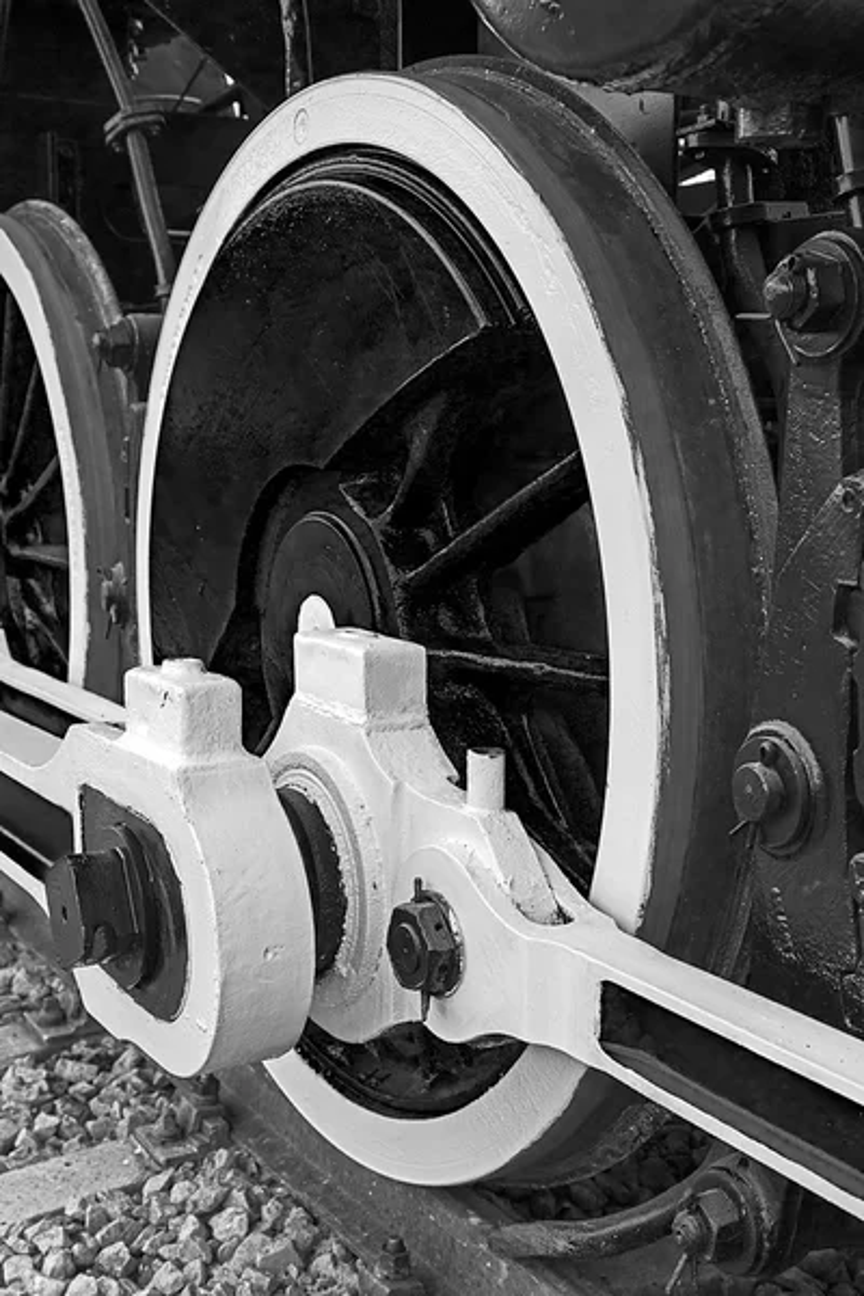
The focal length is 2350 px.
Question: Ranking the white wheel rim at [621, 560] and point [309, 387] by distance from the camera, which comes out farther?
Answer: Depth comparison of the white wheel rim at [621, 560] and point [309, 387]: the farther is point [309, 387].

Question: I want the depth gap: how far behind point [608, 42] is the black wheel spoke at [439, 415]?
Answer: Along the viewing axis, the black wheel spoke at [439, 415] lies beyond point [608, 42] by 0.69 m.

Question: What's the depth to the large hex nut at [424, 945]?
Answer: The camera sees the large hex nut at [424, 945] at a depth of 2.66 m.

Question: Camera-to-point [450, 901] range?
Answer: The depth of point [450, 901] is 2.67 m.

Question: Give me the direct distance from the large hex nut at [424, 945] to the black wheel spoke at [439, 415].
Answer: In the real scene, the large hex nut at [424, 945] and the black wheel spoke at [439, 415] are separated by 0.66 m, point to point.

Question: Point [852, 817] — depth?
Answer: In camera coordinates, point [852, 817] has a depth of 2.31 m.

